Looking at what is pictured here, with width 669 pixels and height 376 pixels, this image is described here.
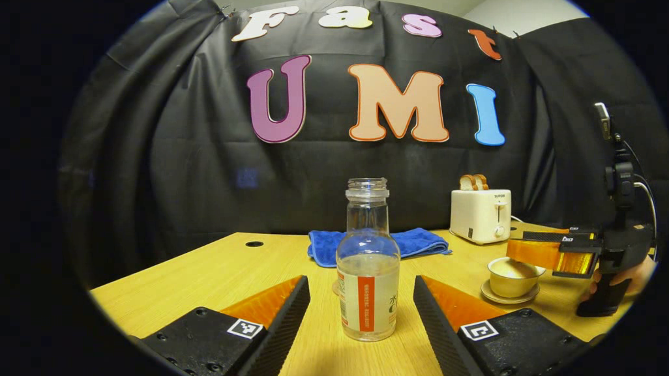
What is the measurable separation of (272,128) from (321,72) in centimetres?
25.8

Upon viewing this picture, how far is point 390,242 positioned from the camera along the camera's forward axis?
0.539 ft

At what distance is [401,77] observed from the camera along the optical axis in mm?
570

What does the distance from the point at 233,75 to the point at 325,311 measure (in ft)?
2.767

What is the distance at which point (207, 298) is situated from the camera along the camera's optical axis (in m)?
0.236

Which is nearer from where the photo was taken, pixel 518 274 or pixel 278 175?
pixel 518 274

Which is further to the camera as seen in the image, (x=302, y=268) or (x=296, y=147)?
(x=296, y=147)

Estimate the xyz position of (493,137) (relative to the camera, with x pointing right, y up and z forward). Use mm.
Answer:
(565, 214, 569)

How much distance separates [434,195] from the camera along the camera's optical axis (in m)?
0.604

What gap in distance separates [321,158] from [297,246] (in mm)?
297

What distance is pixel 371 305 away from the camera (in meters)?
0.155

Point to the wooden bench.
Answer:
(208,273)

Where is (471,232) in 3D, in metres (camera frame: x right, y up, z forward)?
(0.347, -0.133, 0.438)

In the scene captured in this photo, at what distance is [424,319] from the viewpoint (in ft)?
0.334

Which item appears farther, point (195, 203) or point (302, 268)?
point (195, 203)

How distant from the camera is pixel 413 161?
1.961ft

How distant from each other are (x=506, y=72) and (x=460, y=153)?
0.533 m

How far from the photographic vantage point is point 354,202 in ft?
0.566

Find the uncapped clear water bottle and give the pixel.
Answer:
(368, 263)
